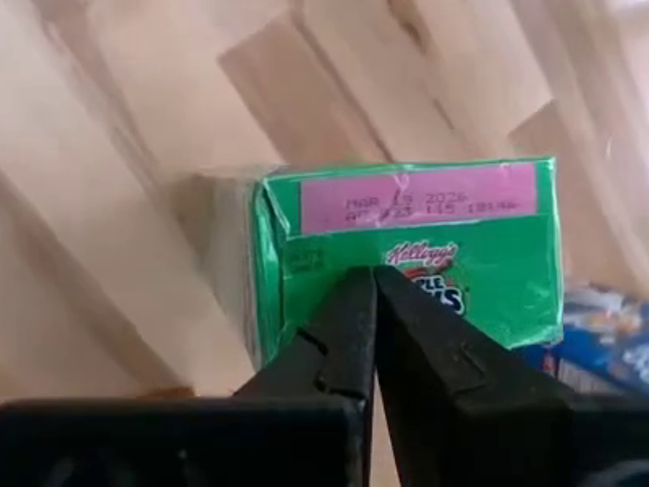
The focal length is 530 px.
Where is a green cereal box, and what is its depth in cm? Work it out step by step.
Pixel: (452, 220)
Edge pixels: (252, 268), (559, 249)
Size in the image = √((559 - 252)² + (268 - 249)²) = 308 px
Real size ≈ 6.9 cm
Distance = focal length × real size / size in the image = 530 × 6.9 / 308 = 11.9 cm
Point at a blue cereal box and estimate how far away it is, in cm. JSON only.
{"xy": [643, 350], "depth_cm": 18.4}
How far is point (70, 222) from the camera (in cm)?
19.8
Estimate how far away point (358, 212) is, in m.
0.109
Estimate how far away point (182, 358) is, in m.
0.218
